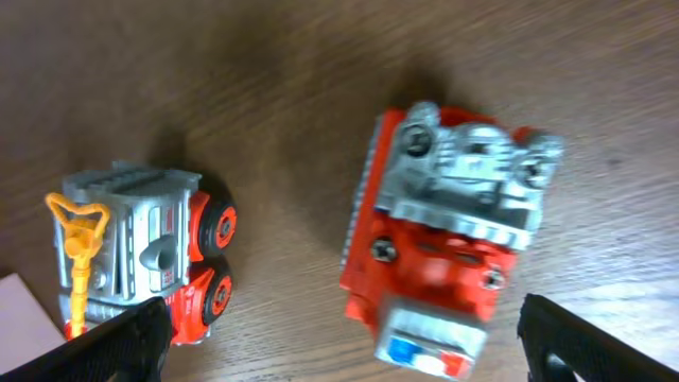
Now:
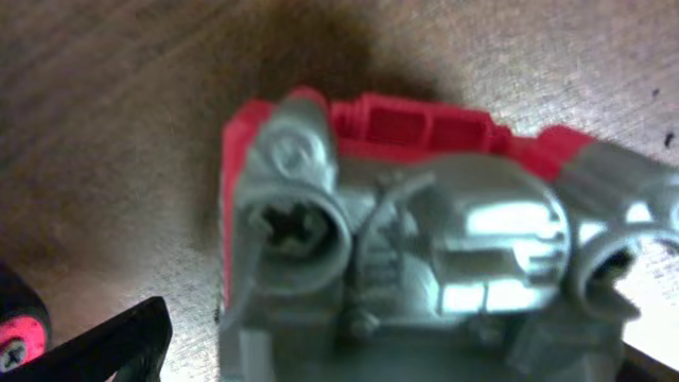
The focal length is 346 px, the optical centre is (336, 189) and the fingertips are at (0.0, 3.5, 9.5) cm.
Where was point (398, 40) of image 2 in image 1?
[462, 89]
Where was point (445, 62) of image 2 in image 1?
[485, 103]
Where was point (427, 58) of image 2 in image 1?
[476, 100]
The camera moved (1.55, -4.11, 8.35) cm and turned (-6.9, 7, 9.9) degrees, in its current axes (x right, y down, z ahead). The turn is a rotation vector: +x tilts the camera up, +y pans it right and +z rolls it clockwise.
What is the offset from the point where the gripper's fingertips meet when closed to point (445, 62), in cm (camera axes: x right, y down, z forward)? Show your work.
In image 1: (485, 103)
Lens distortion: small, but the parallax is too slight for a reliable depth
Depth ≈ 8.6 cm
Right of the camera = (x - centre x) · depth / focal length = (445 - 336) · 8.6 / 346 = 2.7 cm
Down from the camera = (y - centre y) · depth / focal length = (62 - 189) · 8.6 / 346 = -3.2 cm
From the fingertips = (right, down, depth) - fingertips = (2.7, -3.2, 8.6) - (0.0, 3.5, 9.5) = (2.7, -6.7, -0.9) cm
Between the fingers? no
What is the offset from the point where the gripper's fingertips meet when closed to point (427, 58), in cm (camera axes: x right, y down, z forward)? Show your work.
In image 1: (476, 100)
Lens distortion: small
Without the rotation = (476, 100) rotated by (6.9, -7, -9.9) degrees = (413, 39)
Shift in y = 39 - 58 = -19 px
Pixels from centre = 39 - 189 = -150 px
Depth = (focal length · move down - pixels from centre · move ahead) / shift = (346 · (-4.11) - (-150) · 8.35) / (-19) = (-1422.06 - (-1252.5)) / (-19) = -169.56 / (-19) = 8.9 cm
Right of the camera = (x - centre x) · depth / focal length = (427 - 336) · 8.9 / 346 = 2.3 cm
Down from the camera = (y - centre y) · depth / focal length = (58 - 189) · 8.9 / 346 = -3.4 cm
From the fingertips = (right, down, depth) - fingertips = (2.3, -3.4, 8.9) - (0.0, 3.5, 9.5) = (2.3, -6.9, -0.6) cm
Between the fingers? no
